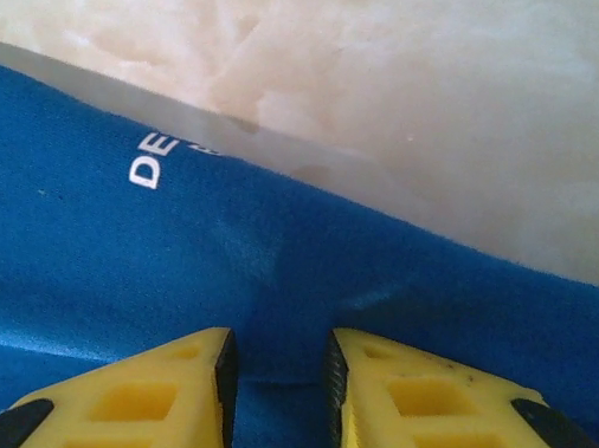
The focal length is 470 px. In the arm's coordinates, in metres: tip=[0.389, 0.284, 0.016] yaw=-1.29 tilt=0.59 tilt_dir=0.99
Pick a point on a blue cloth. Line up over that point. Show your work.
Blue cloth: at (50, 267)
Where the gripper would land: (285, 349)
Gap right in the picture ≈ -0.059 m
Gap up in the picture ≈ 0.013 m
Picture right, in the arm's axes = (cos(yaw), sin(yaw)) = (cos(-1.29), sin(-1.29)) = (0.277, -0.961)
Picture up, in the arm's axes = (-sin(yaw), cos(yaw)) = (0.961, 0.277)
Move = gap right × picture right + gap up × picture up = -0.059 × (0.277, -0.961) + 0.013 × (0.961, 0.277) = (-0.004, 0.060) m
Target = tip + move = (0.389, 0.284) + (-0.004, 0.060) = (0.385, 0.344) m
Length of the move = √((-0.004)² + 0.060²) = 0.060 m
Lined up to begin with (within 0.02 m)? 0.060 ≥ 0.02, so no
